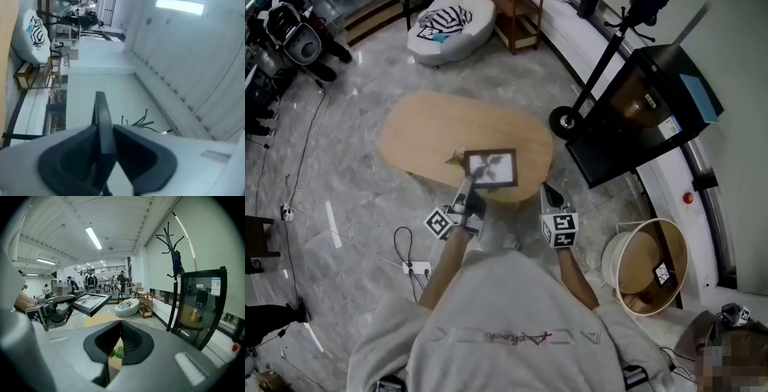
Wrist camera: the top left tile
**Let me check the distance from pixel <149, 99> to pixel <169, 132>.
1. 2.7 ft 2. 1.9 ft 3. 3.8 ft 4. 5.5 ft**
1. 2.7 ft

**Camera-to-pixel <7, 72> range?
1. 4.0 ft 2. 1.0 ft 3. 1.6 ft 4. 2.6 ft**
4. 2.6 ft

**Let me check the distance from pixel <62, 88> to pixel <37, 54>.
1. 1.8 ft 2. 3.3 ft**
2. 3.3 ft

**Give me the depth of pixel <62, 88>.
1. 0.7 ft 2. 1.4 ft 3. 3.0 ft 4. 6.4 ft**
4. 6.4 ft

